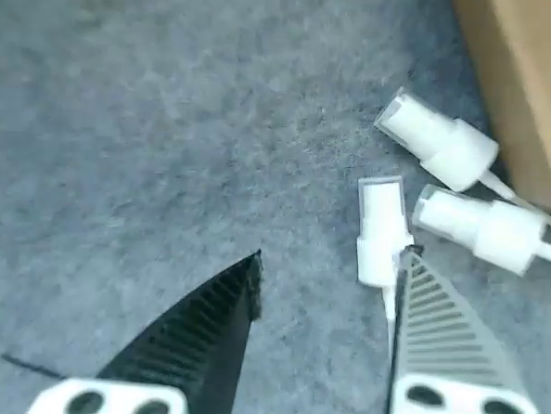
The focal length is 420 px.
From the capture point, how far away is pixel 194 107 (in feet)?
0.604

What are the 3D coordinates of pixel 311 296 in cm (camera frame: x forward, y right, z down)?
(18.7, 1.6, 4.0)

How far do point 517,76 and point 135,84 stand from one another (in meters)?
0.149

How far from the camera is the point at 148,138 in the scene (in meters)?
0.189

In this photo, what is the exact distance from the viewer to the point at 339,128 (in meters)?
0.175

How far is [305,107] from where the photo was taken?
0.578 feet

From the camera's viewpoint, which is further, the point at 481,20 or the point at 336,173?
the point at 336,173

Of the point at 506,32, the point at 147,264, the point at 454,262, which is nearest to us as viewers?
the point at 506,32

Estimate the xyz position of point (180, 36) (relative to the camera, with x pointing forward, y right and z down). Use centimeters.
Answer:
(18.2, -4.1, -7.4)

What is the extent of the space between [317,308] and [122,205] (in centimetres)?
10.1

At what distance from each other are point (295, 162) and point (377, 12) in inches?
2.67

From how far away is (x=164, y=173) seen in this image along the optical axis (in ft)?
0.623

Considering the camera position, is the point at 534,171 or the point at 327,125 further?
the point at 327,125

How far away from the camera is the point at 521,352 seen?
0.578ft

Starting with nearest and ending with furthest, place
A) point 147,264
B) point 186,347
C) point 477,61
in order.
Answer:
point 186,347, point 477,61, point 147,264

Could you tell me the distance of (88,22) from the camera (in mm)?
188

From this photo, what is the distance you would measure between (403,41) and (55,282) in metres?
0.194

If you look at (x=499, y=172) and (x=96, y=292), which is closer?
(x=499, y=172)

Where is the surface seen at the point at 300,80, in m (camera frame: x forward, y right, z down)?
(0.175, 0.010, -0.053)

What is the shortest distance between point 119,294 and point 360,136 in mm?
135

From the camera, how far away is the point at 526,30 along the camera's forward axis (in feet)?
0.519

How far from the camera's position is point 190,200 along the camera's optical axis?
0.622ft

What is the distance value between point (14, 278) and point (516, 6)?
254 millimetres
